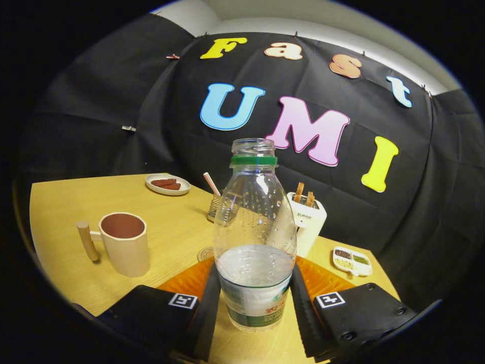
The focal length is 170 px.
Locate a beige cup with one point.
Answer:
(124, 243)

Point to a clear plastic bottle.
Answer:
[254, 217]

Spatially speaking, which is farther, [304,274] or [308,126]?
[308,126]

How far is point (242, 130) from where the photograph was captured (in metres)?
0.74

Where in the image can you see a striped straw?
(211,184)

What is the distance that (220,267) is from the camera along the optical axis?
0.10 meters

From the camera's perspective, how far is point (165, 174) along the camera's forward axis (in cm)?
78.0

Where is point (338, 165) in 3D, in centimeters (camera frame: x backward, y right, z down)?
(-62.1, 40.9, -8.8)

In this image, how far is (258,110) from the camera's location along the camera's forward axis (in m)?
0.71

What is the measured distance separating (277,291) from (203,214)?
0.45 m

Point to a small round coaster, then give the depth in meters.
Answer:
[204,252], 0.315 meters

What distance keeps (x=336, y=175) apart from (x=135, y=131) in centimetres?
123.6

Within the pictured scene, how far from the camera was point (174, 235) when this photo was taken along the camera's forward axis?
353mm

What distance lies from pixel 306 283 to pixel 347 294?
0.03 meters

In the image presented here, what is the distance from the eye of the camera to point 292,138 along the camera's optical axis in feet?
2.21

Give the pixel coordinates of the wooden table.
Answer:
(65, 202)

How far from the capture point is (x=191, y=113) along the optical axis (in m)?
0.82

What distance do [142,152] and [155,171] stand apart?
0.19 meters

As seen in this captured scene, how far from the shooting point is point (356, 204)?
1.988 ft

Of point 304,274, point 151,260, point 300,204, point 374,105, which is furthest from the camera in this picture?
point 374,105

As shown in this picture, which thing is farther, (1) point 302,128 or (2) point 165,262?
(1) point 302,128

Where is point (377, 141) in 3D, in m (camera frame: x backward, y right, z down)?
(-0.550, 0.607, -0.226)
